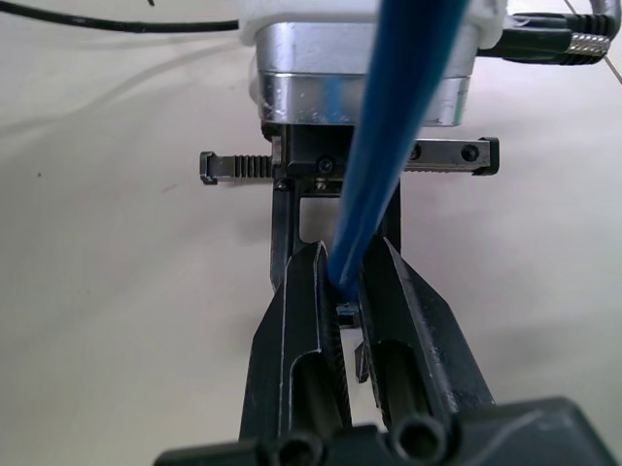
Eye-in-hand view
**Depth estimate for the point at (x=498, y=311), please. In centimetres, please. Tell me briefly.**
Close to 18 centimeters.

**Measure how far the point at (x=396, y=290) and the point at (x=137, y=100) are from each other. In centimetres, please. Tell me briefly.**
Roughly 20 centimeters.

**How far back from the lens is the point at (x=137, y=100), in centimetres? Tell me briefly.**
Looks like 21 centimeters.

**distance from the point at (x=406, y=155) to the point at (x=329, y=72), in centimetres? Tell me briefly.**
approx 3 centimeters

